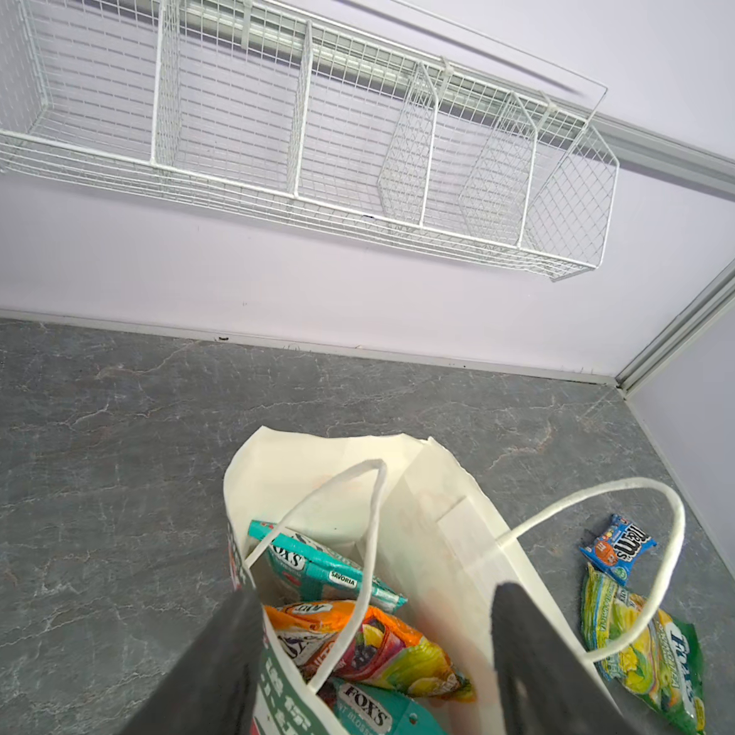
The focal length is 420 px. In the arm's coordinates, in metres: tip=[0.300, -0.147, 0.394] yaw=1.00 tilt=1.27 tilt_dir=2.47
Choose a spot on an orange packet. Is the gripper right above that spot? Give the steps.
Orange packet: pixel (380, 646)
Spot straight below the gripper: below the picture
Error right in the picture ≈ 0.083 m
Error up in the picture ≈ 0.053 m
Picture right, in the arm's axes = (cos(yaw), sin(yaw)) = (cos(1.00), sin(1.00)) = (0.540, 0.841)
Picture up, in the arm's axes = (-sin(yaw), cos(yaw)) = (-0.841, 0.540)
Move = error right × picture right + error up × picture up = 0.083 × (0.540, 0.841) + 0.053 × (-0.841, 0.540) = (0.000, 0.098) m
Target = tip + move = (0.300, -0.147) + (0.000, 0.098) = (0.300, -0.049) m
Distance to move = √(0.000² + 0.098²) = 0.098 m
Lined up (within 0.02 m)? 0.098 ≥ 0.02, so no
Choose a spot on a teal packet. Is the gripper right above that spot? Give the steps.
Teal packet: pixel (320, 568)
Spot straight below the gripper: below the picture
Error right in the picture ≈ 0.036 m
Error up in the picture ≈ 0.099 m
Picture right, in the arm's axes = (cos(yaw), sin(yaw)) = (cos(1.00), sin(1.00)) = (0.540, 0.841)
Picture up, in the arm's axes = (-sin(yaw), cos(yaw)) = (-0.841, 0.540)
Move = error right × picture right + error up × picture up = 0.036 × (0.540, 0.841) + 0.099 × (-0.841, 0.540) = (-0.064, 0.084) m
Target = tip + move = (0.300, -0.147) + (-0.064, 0.084) = (0.236, -0.063) m
Distance to move = √((-0.064)² + 0.084²) = 0.106 m
Lined up (within 0.02 m)? 0.106 ≥ 0.02, so no
